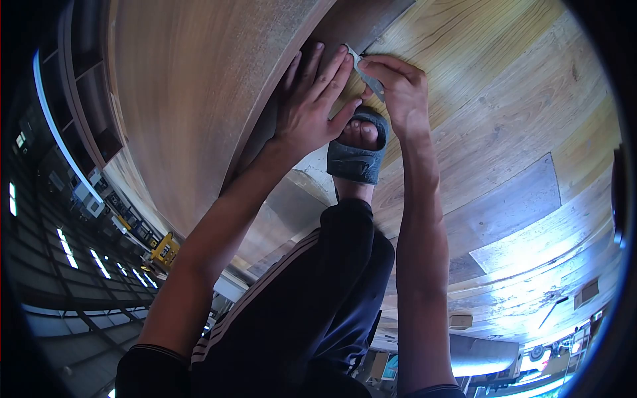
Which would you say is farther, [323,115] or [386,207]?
[386,207]

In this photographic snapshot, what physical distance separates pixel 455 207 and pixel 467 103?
259 mm

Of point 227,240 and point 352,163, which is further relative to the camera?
point 352,163

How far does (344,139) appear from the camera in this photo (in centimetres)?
37.3

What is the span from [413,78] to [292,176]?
0.413 meters

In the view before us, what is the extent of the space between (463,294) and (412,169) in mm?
867

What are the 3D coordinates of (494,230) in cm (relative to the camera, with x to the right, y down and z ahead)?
(48.2, 9.2, 39.1)

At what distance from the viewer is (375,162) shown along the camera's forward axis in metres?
0.363

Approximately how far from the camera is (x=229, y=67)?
13.6 cm

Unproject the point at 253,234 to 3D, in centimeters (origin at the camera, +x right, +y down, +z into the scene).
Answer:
(-34.5, 21.1, 106.6)

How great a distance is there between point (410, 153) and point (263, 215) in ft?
2.205

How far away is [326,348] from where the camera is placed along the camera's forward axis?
37.4 centimetres

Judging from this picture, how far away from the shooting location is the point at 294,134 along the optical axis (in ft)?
1.008

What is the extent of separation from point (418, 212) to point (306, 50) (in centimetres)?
29.6

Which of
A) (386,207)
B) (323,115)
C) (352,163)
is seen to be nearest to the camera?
(323,115)

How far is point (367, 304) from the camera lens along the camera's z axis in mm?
443

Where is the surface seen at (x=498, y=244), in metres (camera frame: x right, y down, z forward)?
(0.543, 0.143, 0.414)

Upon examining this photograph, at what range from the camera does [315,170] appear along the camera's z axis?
0.522 m

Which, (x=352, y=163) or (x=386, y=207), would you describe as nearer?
(x=352, y=163)

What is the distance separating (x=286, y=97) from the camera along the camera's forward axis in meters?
0.292

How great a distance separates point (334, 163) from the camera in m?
0.404

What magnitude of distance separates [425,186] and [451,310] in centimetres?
113.6

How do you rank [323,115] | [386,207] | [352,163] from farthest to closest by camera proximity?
[386,207] > [352,163] > [323,115]
